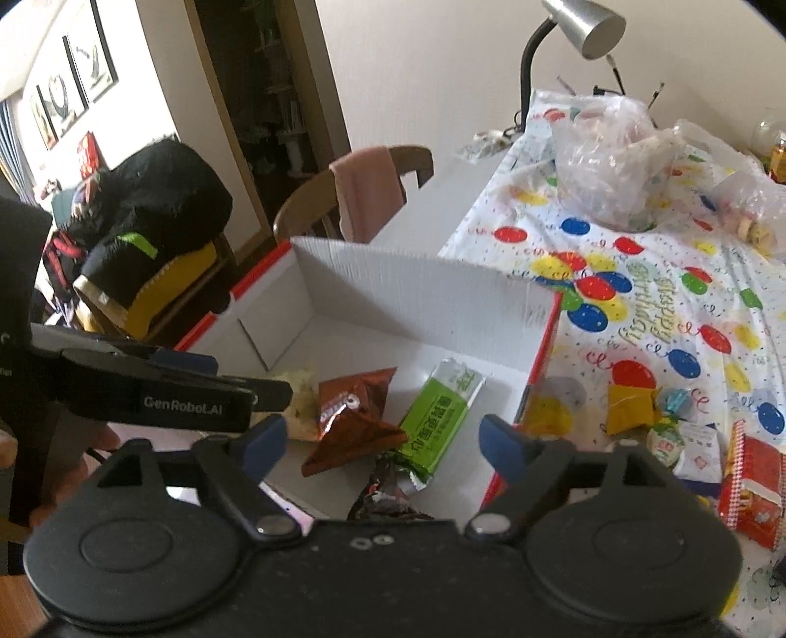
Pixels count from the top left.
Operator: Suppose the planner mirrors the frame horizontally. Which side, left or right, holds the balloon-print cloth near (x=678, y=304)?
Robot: Left
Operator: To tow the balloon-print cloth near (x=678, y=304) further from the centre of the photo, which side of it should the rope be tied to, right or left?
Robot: Right
